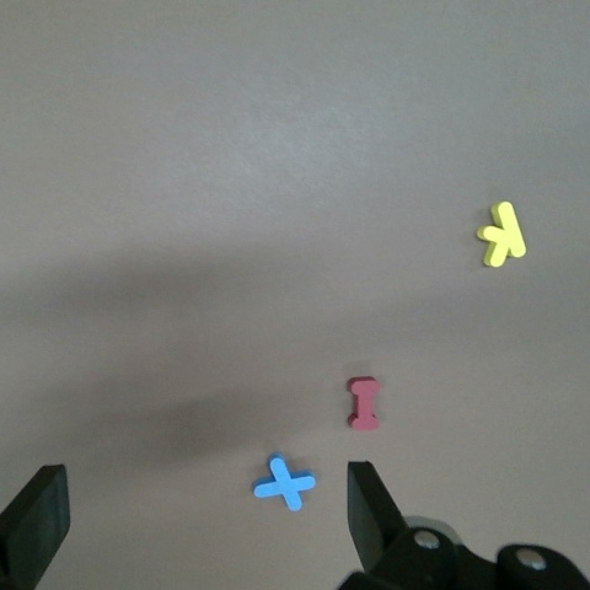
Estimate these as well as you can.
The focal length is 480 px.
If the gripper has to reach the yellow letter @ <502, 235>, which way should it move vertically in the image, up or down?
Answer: Up
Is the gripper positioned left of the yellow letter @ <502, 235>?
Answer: Yes
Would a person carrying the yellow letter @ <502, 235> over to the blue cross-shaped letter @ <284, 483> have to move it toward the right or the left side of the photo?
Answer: Left
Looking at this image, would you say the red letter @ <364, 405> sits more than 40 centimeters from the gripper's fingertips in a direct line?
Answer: No
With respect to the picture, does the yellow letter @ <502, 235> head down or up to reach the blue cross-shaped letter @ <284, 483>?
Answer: Down
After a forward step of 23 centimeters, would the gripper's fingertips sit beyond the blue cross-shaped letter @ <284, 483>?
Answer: Yes
